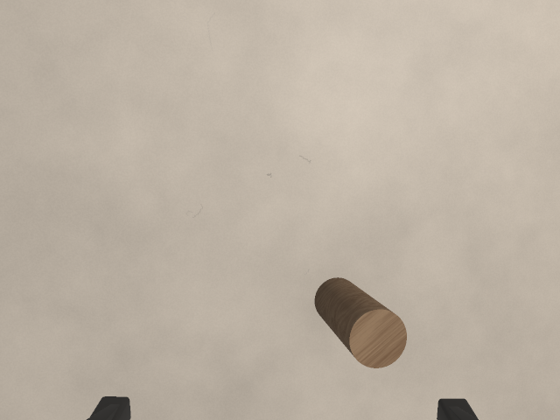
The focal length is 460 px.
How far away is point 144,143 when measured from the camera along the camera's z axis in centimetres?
22.7

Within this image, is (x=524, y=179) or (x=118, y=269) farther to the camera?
(x=524, y=179)

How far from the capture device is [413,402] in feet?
0.848

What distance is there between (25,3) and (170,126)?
0.278 feet

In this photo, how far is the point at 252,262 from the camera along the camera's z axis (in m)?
0.239

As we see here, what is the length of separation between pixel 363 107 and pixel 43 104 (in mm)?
157

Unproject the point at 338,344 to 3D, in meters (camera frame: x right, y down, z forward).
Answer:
(0.031, 0.072, 0.249)

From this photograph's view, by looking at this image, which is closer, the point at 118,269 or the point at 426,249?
the point at 118,269

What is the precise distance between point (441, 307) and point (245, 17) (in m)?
0.186

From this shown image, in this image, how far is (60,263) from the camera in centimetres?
22.4

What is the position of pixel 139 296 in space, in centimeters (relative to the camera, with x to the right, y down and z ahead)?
(-7.0, 4.3, 23.1)

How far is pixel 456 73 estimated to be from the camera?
0.818ft

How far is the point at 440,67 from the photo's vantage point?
0.248 meters

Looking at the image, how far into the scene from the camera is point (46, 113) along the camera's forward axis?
0.718 ft

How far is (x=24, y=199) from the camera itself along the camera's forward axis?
220 millimetres

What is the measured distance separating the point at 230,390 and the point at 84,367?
0.242 feet

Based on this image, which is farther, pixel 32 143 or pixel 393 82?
pixel 393 82

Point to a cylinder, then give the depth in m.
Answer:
[361,323], 0.186 m
